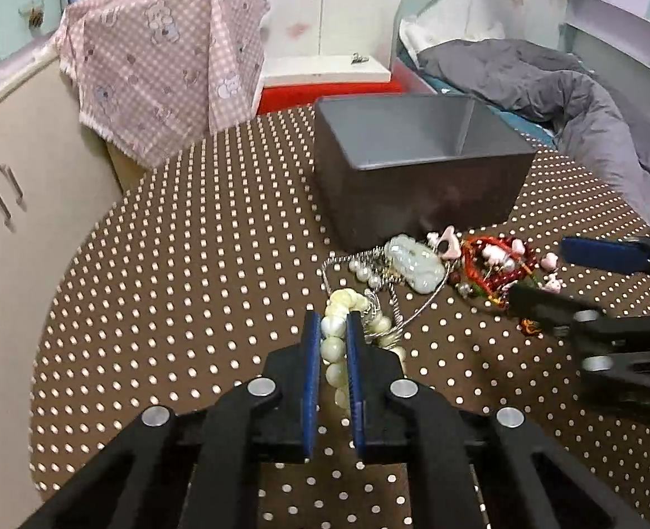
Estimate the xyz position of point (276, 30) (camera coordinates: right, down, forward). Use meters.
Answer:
(-0.237, -1.088, 1.334)

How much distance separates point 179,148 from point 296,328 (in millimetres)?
943

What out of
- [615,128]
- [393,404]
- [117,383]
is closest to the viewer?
[393,404]

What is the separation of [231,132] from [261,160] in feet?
0.221

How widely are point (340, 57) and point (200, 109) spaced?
89.7cm

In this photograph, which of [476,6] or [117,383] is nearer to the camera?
[117,383]

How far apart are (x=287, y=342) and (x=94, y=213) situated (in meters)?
1.024

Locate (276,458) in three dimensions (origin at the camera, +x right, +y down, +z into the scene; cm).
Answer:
(-1.1, 4.4, 6.8)

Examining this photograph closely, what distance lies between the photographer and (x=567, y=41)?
139.8cm

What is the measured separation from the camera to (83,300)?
19.0 centimetres

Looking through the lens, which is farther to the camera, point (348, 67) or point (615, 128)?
point (348, 67)

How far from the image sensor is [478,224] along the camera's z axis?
24.3 cm

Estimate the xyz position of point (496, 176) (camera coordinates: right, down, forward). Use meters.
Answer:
(0.117, -0.059, 0.208)

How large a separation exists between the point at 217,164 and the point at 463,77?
1.220m

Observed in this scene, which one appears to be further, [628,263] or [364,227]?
[364,227]

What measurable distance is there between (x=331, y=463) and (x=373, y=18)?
177.0 centimetres

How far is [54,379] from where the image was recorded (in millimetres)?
152

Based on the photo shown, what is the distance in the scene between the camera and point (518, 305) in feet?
0.468

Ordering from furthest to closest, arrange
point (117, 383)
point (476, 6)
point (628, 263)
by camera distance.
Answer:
point (476, 6) → point (117, 383) → point (628, 263)

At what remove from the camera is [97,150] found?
0.888 m

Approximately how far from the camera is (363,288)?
0.209 meters

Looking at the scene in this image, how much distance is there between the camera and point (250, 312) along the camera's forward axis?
195 millimetres

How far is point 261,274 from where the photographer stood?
0.214m
